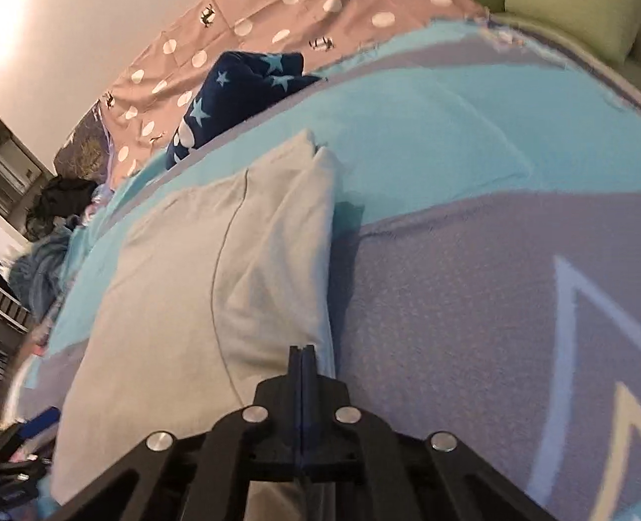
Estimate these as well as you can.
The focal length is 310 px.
* **viewer distance to the spot at pixel column 503, row 53:** 255 millimeters.
* **range to the spot at pixel column 314, row 29:** 623 millimeters.
* **range the spot at pixel column 65, row 323 to the spot at pixel column 225, row 98:** 434 millimeters.
* **distance camera to the spot at pixel column 402, row 408:** 104 millimeters.
* **the spot at pixel column 120, row 141 camera distance:** 978 millimeters.
* **the spot at pixel column 352, row 183 / the spot at pixel column 120, row 141 distance:** 1212 millimeters.
